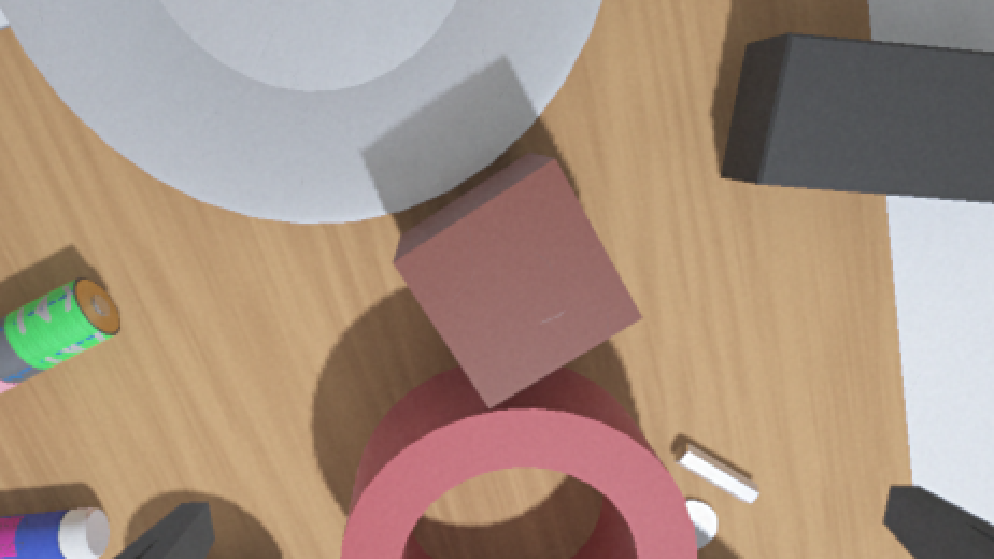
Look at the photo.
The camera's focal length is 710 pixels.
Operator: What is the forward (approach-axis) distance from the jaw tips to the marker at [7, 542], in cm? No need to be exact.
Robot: Approx. 12 centimeters.
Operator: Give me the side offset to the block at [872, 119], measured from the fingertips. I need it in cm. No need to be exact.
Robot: 10 centimeters right.
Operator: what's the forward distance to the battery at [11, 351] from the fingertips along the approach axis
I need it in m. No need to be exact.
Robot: Approx. 0.12 meters.
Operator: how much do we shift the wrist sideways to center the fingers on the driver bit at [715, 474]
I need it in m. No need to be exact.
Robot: 0.08 meters right.
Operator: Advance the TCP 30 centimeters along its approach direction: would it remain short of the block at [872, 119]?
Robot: No.
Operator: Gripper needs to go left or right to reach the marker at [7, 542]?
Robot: Left.
